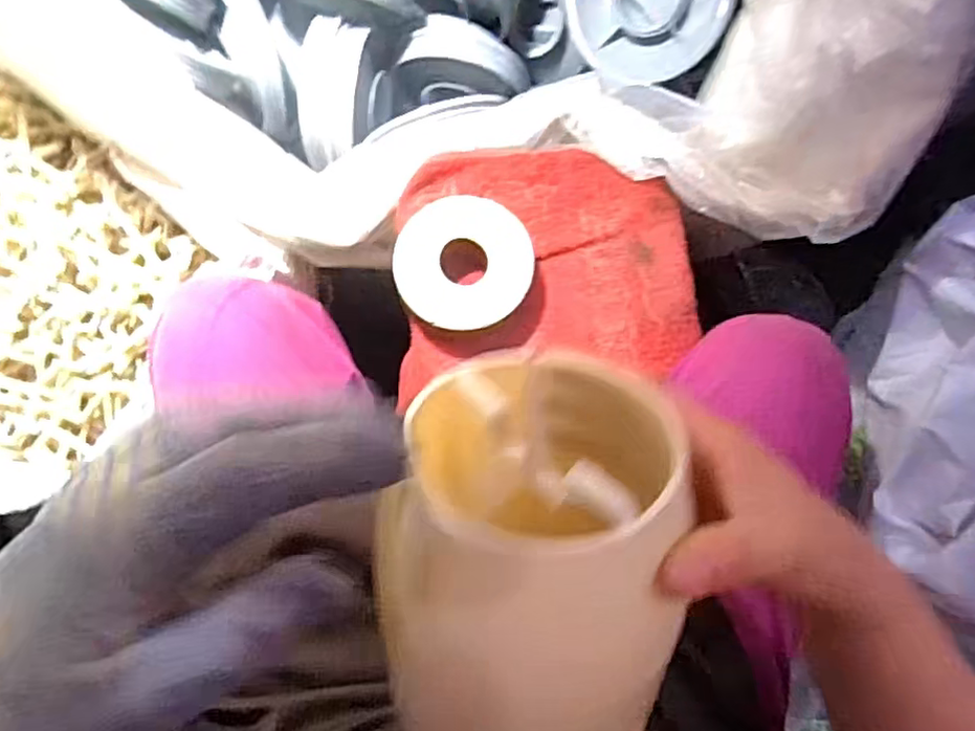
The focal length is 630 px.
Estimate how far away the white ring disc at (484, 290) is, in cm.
46.7
